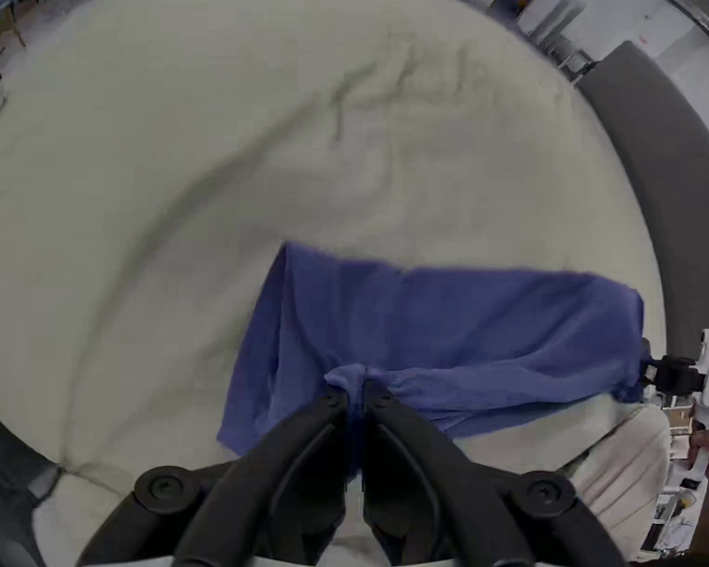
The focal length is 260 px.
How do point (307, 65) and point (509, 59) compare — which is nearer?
point (307, 65)

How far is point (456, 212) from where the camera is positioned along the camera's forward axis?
22.3 cm

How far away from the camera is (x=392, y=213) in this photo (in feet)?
0.67

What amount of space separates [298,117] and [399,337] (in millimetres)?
194

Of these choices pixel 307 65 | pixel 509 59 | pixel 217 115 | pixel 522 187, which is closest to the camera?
pixel 217 115

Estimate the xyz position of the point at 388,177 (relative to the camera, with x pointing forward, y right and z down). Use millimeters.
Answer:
(209, 28, -89)

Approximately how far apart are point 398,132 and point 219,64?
200mm

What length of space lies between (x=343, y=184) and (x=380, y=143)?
0.06 m

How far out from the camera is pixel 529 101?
0.38m

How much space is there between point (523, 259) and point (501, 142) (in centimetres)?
17.0

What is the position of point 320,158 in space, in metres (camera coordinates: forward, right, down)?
(0.190, -0.027, -0.097)

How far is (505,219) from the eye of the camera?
24.3 cm

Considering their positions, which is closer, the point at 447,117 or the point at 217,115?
the point at 217,115

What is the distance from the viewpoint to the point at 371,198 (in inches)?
7.90

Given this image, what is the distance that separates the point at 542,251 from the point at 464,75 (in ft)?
1.00

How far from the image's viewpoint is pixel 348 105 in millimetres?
214

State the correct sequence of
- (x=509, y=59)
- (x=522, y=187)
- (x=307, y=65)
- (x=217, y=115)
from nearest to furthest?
(x=217, y=115) < (x=307, y=65) < (x=522, y=187) < (x=509, y=59)

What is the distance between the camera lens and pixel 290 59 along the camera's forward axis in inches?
8.27

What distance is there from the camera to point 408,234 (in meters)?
0.20

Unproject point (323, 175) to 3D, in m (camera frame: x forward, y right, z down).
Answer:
(0.188, -0.024, -0.082)

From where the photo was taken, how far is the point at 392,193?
0.21 metres

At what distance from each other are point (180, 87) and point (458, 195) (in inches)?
11.35

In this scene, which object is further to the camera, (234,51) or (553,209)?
(553,209)
